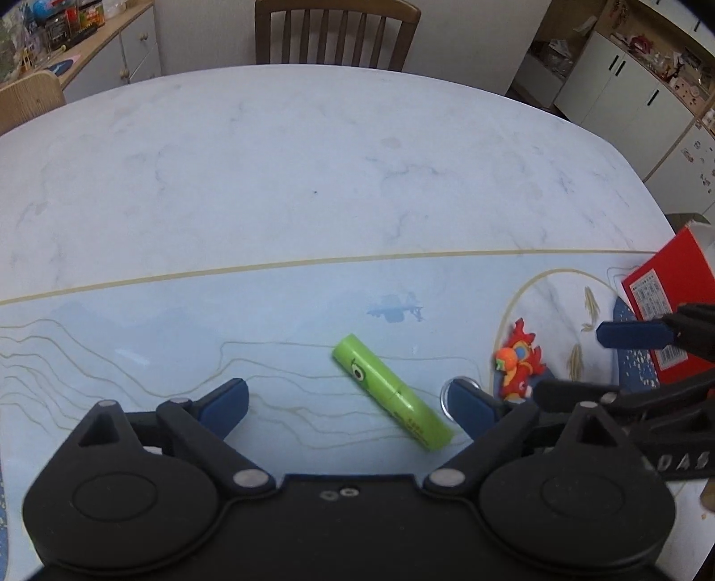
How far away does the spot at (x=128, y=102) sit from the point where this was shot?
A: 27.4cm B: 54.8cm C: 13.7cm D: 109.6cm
A
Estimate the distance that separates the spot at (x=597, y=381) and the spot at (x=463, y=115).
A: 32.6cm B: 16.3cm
A
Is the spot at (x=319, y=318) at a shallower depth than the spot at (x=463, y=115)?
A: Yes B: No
A
